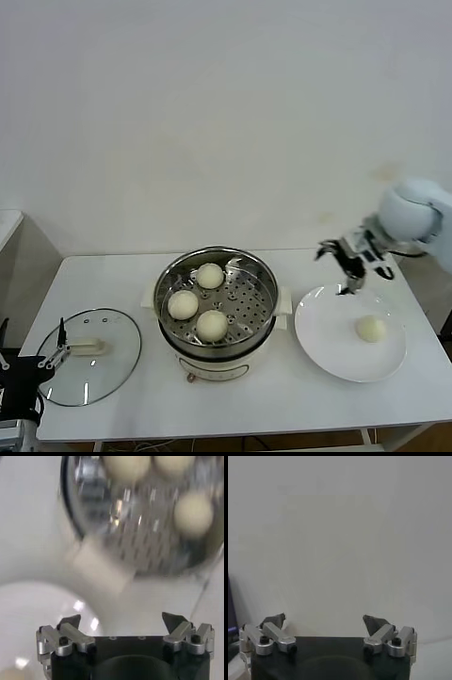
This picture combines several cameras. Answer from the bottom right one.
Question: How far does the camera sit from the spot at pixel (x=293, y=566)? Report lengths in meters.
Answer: Approx. 0.709 meters.

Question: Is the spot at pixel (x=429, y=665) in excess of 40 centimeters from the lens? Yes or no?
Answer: Yes.

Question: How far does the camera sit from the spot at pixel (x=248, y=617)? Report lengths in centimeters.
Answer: Approx. 75.0 centimeters.

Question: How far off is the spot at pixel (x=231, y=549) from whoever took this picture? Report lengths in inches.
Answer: Approx. 29.0 inches.

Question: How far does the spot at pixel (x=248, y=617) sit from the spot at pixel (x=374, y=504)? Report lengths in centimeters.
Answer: Approx. 61.9 centimeters.

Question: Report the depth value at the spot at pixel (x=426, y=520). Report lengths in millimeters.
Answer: Approx. 642 millimeters.

